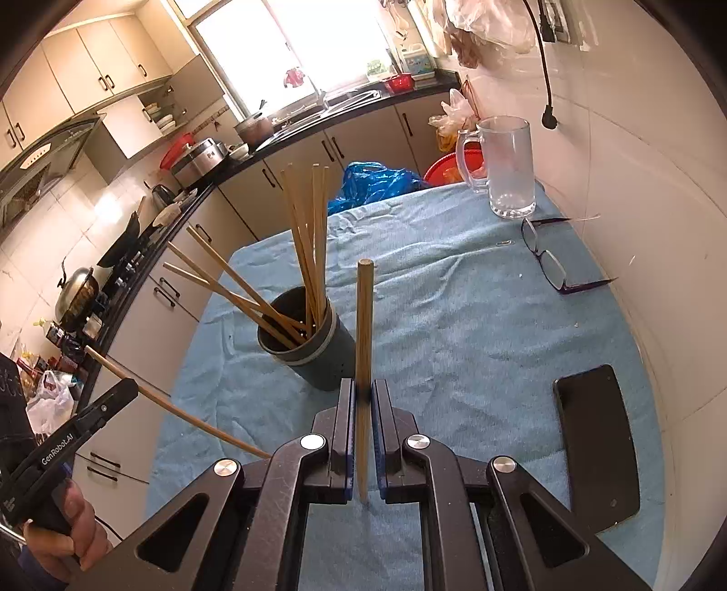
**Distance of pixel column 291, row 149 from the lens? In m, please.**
1.22 m

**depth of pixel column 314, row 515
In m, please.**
0.23 m

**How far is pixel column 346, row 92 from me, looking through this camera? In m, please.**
1.31 m

